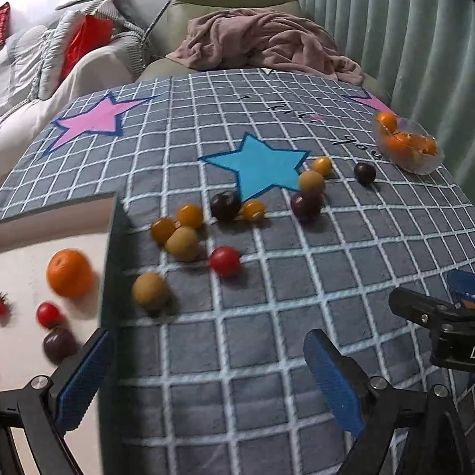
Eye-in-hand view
the red cherry tomato at (225, 258) width estimate (centimeters)	2.2
lens-to-red cherry tomato at (225, 258) distance (centimeters)	17.4
the grey checked cloth depth from viewpoint (centimeters)	13.4
